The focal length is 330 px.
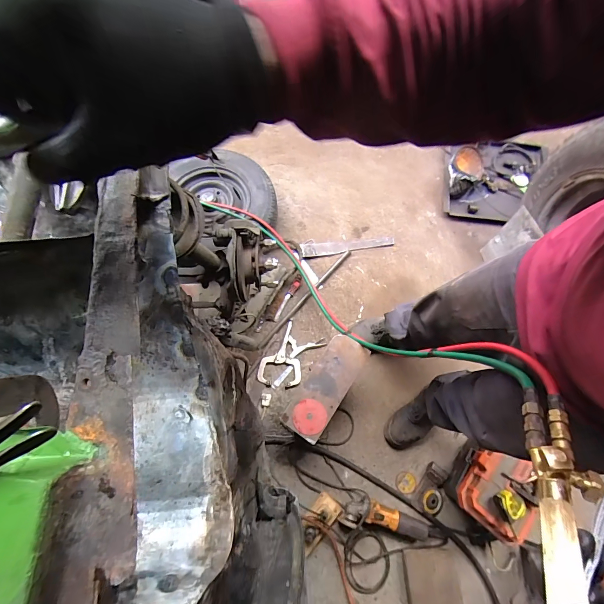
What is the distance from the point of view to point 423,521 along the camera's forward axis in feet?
3.56

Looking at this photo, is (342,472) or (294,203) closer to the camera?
(342,472)

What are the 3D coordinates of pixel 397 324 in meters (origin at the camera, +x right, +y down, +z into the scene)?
(0.315, 0.075, 1.067)

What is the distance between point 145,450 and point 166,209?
9.15 inches

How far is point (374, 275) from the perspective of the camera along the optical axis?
4.648 ft

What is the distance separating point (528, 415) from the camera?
0.39 meters

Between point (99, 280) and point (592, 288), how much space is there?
459mm

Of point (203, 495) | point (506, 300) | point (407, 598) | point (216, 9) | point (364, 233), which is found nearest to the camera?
point (216, 9)

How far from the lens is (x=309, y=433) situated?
94.7cm

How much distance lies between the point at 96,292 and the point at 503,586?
144.6 centimetres

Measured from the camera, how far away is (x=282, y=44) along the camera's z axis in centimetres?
18.2

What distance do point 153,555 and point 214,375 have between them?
0.16 meters

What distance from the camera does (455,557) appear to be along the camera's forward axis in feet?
3.49

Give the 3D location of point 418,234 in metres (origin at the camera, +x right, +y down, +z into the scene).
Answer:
(0.542, -0.313, 1.513)

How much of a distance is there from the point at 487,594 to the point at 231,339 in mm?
1264

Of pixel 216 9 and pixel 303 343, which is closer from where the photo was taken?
pixel 216 9

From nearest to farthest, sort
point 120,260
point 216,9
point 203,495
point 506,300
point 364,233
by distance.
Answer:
point 216,9 < point 120,260 < point 203,495 < point 506,300 < point 364,233

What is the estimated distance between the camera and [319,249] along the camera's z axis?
4.746 ft

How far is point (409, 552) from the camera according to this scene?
1.06 meters

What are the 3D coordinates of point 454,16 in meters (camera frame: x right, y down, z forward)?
(0.106, -0.199, 0.226)

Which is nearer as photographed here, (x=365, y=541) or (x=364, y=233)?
(x=365, y=541)

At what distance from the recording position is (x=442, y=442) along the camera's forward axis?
119.0 centimetres

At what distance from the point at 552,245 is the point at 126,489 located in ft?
2.01
